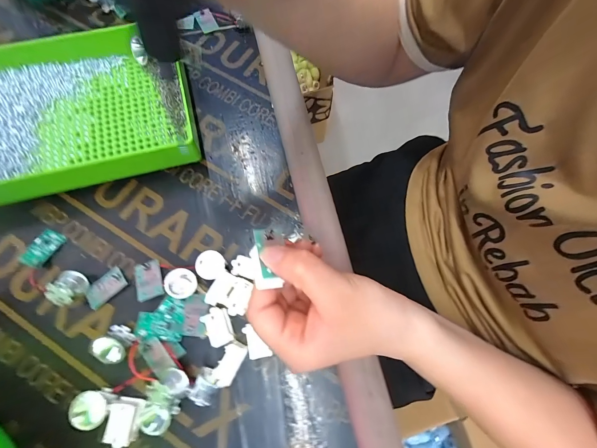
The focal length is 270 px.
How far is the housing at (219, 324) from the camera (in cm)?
21.8
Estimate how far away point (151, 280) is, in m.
0.226
